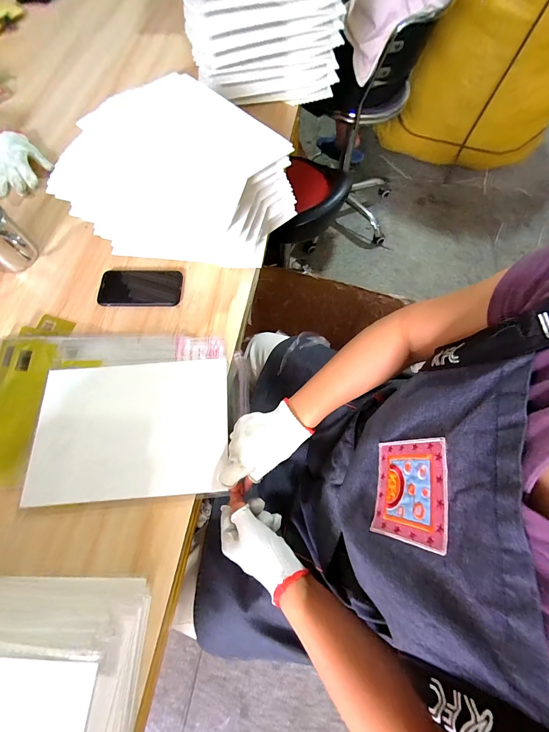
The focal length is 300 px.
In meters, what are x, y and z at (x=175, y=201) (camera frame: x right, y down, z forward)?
(-0.188, -0.312, 0.568)

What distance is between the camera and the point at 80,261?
0.63 meters

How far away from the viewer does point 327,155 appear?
1592mm

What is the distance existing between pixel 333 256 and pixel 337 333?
62.2 centimetres

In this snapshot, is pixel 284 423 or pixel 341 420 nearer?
pixel 284 423

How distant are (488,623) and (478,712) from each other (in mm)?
42

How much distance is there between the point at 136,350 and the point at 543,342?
1.696 feet

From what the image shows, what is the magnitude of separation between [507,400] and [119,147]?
25.49 inches

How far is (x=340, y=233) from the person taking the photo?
1.65 m

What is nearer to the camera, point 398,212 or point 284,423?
point 284,423

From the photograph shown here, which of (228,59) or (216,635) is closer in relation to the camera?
(216,635)

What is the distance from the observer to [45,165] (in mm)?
640

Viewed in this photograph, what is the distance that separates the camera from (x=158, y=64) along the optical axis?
94.4cm

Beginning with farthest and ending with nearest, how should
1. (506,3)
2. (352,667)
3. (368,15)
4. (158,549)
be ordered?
(506,3) > (368,15) > (158,549) > (352,667)

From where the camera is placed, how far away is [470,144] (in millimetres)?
1615

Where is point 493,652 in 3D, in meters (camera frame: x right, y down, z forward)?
(0.117, 0.153, 0.160)

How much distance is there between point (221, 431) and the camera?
1.564 feet

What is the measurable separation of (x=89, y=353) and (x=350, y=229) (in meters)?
1.59

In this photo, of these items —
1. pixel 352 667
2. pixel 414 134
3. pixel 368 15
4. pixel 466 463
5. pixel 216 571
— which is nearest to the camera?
pixel 466 463

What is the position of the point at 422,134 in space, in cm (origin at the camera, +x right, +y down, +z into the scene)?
(79.9, -125.5, 162.0)

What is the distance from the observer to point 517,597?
0.16m

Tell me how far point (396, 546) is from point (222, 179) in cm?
61.5

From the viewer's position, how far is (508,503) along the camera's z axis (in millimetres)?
175
